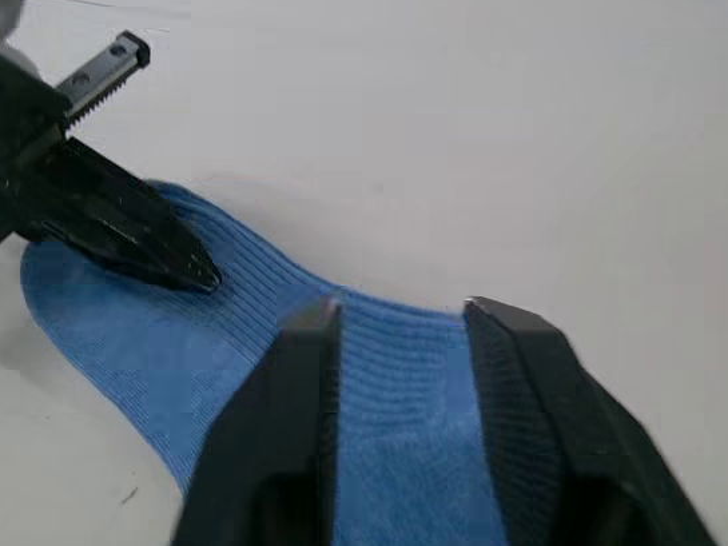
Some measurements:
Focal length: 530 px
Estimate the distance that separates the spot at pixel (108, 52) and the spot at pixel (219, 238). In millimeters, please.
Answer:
~82 mm
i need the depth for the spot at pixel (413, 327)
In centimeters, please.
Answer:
Approximately 15.9 cm.
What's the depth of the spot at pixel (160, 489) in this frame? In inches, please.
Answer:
5.9 in, roughly.
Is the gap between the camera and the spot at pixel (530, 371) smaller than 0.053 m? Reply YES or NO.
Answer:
NO.
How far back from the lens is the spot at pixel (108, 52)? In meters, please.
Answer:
The depth is 0.193 m.
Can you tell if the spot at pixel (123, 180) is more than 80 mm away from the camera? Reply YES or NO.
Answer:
YES.
